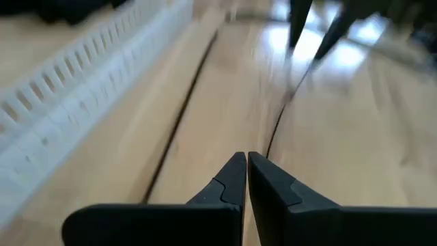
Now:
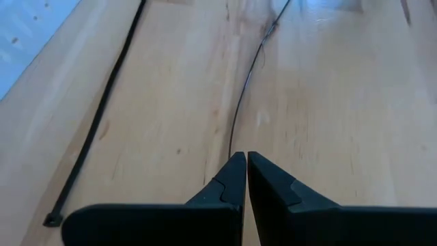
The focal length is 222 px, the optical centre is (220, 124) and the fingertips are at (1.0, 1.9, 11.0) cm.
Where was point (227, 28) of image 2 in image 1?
[260, 93]
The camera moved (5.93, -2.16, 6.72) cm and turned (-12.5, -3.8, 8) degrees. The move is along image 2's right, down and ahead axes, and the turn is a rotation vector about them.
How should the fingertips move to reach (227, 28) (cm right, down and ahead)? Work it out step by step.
Match in image 1: (260, 93)
Lens distortion: small
Corrected for the turn = (260, 93) rotated by (12.5, 3.8, -8) degrees = (270, 34)
Parallax in x = 270 - 227 = 43 px
Pixels from centre = 270 - 220 = 50 px
Depth = (focal length × move right - pixels from centre × move ahead) / parallax = (222 × 5.93 - 50 × 6.72) / 43 = (1316.46 - 336) / 43 = 980.46 / 43 = 22.8 cm
Right of the camera = (x - centre x) × depth / focal length = (227 - 220) × 22.8 / 222 = 0.7 cm
Down from the camera = (y - centre y) × depth / focal length = (28 - 124) × 22.8 / 222 = -9.9 cm
From the fingertips = (right, down, depth) - fingertips = (0.7, -9.9, 22.8) - (1.0, 1.9, 11.0) = (-0.3, -11.8, 11.8) cm
Would closing now pinch that exact spot? no
